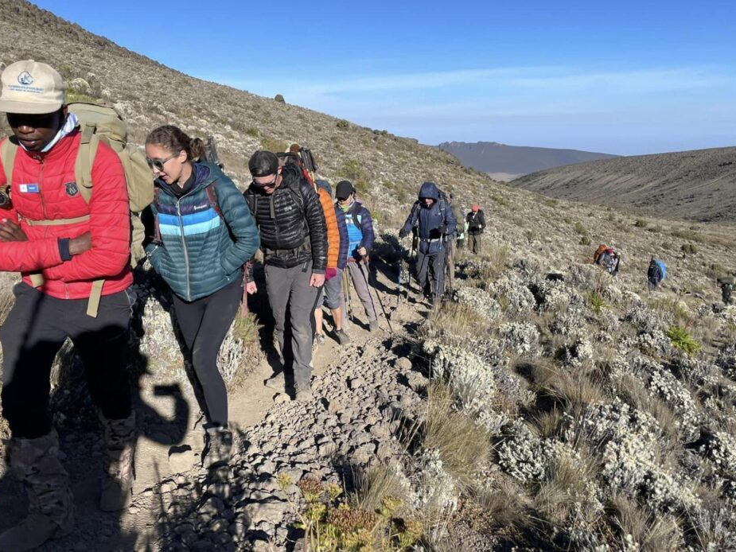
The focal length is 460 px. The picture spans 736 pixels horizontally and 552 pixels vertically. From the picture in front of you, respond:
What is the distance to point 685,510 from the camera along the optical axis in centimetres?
327

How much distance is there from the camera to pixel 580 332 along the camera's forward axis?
21.1ft

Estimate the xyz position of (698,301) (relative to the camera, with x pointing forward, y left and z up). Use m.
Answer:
(15.12, -10.61, -0.81)

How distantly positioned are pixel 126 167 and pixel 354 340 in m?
3.96

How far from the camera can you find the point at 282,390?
455cm

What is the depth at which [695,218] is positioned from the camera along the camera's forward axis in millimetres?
65478

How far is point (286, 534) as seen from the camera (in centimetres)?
267

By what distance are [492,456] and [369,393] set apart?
1.22 metres

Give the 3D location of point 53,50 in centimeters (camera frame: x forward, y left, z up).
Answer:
(2473, 1710, 1227)

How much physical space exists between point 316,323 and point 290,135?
20.6 meters

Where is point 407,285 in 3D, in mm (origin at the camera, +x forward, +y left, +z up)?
(9037, -771, -178)

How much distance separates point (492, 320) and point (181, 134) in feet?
16.4

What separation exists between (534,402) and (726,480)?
1579 mm

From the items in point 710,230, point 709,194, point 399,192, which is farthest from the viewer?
point 709,194

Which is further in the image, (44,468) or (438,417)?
(438,417)

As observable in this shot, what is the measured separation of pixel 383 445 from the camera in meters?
3.52

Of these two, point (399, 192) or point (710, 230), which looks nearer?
point (399, 192)

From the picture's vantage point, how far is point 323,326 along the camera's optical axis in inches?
246

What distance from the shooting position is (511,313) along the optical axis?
23.9 ft

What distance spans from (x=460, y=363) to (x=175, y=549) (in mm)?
2847

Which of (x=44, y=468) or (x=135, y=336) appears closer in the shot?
(x=44, y=468)

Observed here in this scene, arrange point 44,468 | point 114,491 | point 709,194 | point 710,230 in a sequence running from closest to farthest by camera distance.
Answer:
1. point 44,468
2. point 114,491
3. point 710,230
4. point 709,194

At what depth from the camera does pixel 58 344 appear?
2.31 m
